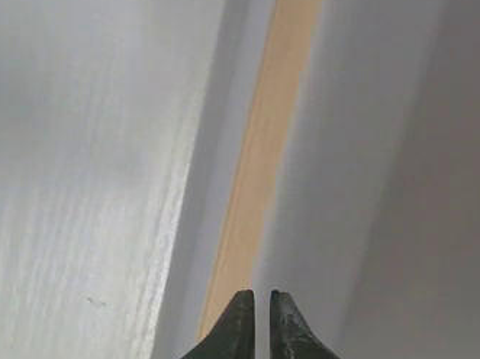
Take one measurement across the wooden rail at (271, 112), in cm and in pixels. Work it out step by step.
Actual span ≈ 1.5 cm
Edges: (251, 107), (292, 117)
Span in pixels = √((292 − 251)² + (117 − 107)²) = 42 px
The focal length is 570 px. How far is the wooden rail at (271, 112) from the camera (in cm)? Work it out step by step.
Depth = focal length × actual span / span in pixels = 570 × 1.5 / 42 = 20.4 cm
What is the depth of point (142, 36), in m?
0.171
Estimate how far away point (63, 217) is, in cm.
18.1
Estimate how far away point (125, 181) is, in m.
0.184
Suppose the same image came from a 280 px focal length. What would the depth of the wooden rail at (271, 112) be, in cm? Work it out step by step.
Depth = focal length × actual span / span in pixels = 280 × 1.5 / 42 = 10.0 cm
